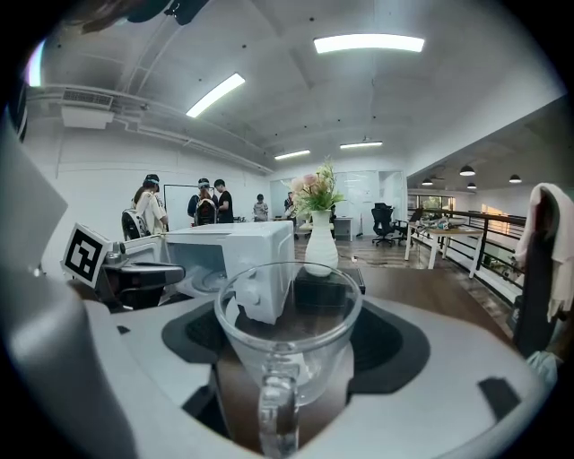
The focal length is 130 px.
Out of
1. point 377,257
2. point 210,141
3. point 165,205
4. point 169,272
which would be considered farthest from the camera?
point 210,141

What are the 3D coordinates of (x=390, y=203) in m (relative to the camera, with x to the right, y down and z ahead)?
(3.844, -0.953, 4.381)

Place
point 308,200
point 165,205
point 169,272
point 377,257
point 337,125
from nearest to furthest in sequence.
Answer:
point 169,272 < point 308,200 < point 165,205 < point 377,257 < point 337,125

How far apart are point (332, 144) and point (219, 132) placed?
4065 millimetres

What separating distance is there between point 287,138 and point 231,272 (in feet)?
17.553

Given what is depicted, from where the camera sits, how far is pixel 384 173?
14.044ft

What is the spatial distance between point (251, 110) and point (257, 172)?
2.655m

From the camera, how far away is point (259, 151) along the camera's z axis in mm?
4967

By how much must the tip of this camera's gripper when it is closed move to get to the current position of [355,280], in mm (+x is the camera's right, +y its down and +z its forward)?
(208, 101, 264)

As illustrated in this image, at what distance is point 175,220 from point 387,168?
655.9 cm

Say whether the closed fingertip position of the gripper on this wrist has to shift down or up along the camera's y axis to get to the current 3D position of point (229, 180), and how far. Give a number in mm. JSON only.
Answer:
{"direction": "up", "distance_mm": 1642}

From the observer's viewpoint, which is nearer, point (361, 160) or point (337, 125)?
point (337, 125)

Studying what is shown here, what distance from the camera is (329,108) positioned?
2956mm

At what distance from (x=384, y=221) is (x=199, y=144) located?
5136 mm

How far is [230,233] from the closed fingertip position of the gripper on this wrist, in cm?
25.9

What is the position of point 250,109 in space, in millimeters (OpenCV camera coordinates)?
(-1020, -3192, 2856)

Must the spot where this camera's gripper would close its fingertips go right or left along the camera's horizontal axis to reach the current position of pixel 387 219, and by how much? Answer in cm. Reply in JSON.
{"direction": "right", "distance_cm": 263.8}

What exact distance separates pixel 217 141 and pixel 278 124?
6.481 ft

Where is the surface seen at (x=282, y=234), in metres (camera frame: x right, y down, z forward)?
(-0.019, 0.015, 0.385)

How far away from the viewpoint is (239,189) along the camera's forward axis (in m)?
4.538

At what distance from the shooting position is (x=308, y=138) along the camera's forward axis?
4.501 m

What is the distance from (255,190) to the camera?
17.314ft

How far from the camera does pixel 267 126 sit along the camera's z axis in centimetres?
381.1

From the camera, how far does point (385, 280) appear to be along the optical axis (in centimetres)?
51.4

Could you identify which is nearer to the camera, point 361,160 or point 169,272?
point 169,272

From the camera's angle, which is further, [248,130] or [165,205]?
[248,130]

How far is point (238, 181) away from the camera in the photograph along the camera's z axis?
14.546 feet
